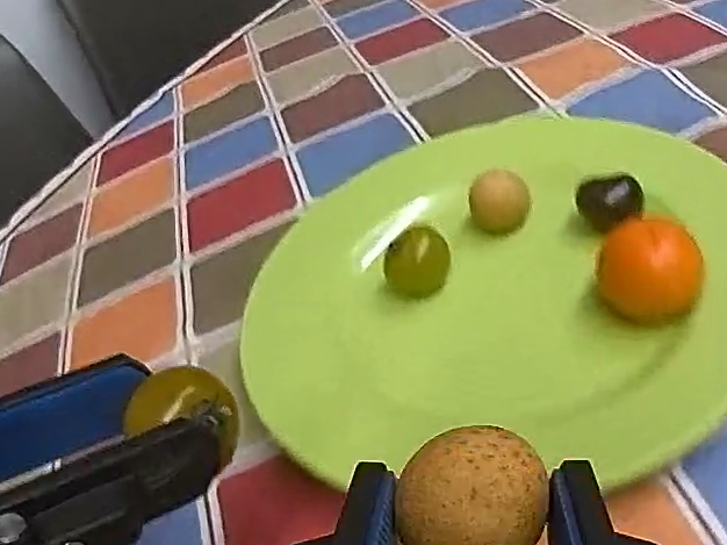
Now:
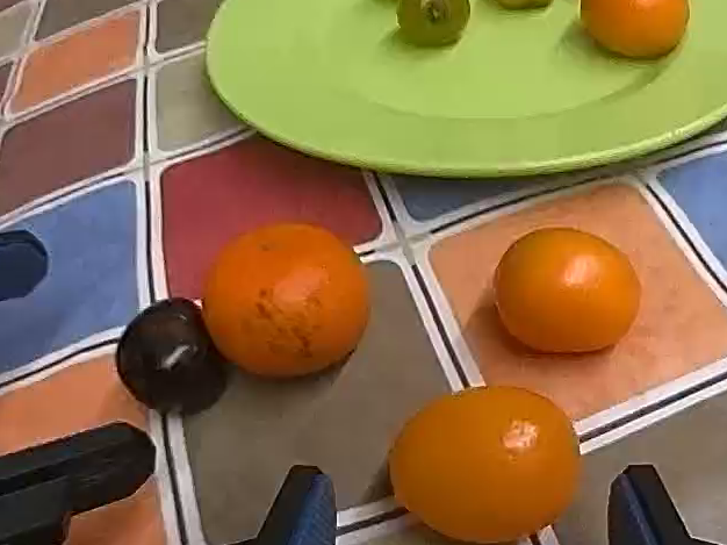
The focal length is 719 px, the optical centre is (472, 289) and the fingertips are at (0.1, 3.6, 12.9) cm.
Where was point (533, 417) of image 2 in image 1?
out of view
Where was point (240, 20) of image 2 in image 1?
[269, 314]
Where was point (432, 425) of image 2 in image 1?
out of view
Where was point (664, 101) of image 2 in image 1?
[686, 383]
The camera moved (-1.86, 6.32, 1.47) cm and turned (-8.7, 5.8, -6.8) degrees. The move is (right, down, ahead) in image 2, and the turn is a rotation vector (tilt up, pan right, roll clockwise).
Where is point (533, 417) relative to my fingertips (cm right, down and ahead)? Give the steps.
In image 1: out of view, so can't triangulate
Estimated depth ~ 13.8 cm
Right of the camera = (x - centre x) * depth / focal length = (533 - 472) * 13.8 / 719 = 1.2 cm
Down from the camera = (y - centre y) * depth / focal length = (417 - 289) * 13.8 / 719 = 2.5 cm
From the fingertips = (right, down, depth) - fingertips = (1.2, 2.5, 13.8) - (0.1, 3.6, 12.9) = (1.1, -1.1, 0.9) cm
Between the fingers? maybe
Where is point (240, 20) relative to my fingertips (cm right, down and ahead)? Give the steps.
In image 1: (269, 314)
Lens distortion: too large to triangulate
Estimated depth ~ 26.6 cm
Right of the camera ~ -9.4 cm
Down from the camera ~ -10.9 cm
From the fingertips = (right, down, depth) - fingertips = (-9.4, -10.9, 26.6) - (0.1, 3.6, 12.9) = (-9.5, -14.5, 13.7) cm
Between the fingers? no
